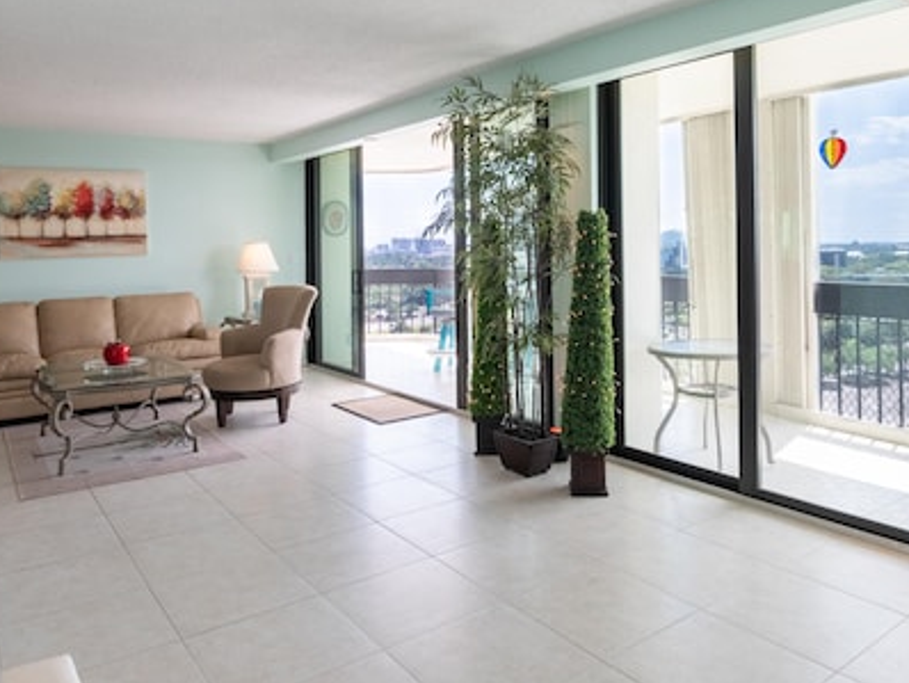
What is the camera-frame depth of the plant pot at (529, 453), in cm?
438.3
